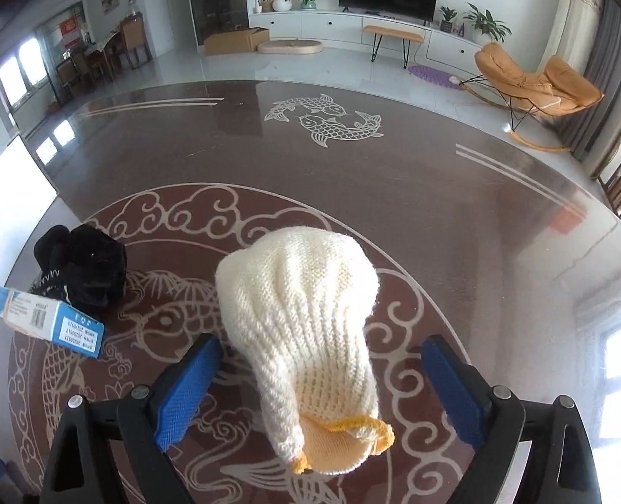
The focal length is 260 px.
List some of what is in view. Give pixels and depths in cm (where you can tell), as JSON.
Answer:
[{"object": "table", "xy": [358, 184], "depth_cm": 18.3}, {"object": "yellow cuff", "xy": [381, 437], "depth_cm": 8.0}, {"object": "orange rocking chair", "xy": [538, 86]}]

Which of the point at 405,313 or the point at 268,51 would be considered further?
the point at 268,51

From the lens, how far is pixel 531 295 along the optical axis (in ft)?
0.433

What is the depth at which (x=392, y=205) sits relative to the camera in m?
0.171

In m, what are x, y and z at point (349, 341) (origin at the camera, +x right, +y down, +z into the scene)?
(0.014, 0.032, 0.090)

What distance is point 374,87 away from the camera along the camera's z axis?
144.6cm

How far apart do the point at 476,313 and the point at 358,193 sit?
0.365ft

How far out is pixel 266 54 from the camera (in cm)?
193.4

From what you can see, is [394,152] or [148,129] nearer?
[394,152]

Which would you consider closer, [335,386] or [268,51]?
[335,386]

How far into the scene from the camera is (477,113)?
128.8 centimetres

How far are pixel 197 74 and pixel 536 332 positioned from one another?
2661 mm

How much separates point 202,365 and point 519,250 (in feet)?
0.707

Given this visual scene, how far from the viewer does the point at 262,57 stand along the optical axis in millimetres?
1896

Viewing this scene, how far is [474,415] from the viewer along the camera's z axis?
0.191 ft

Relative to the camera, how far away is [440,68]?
1723 millimetres

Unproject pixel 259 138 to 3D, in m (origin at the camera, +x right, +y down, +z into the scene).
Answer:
(-0.046, -0.102, 0.217)

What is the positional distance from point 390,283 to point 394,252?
21mm
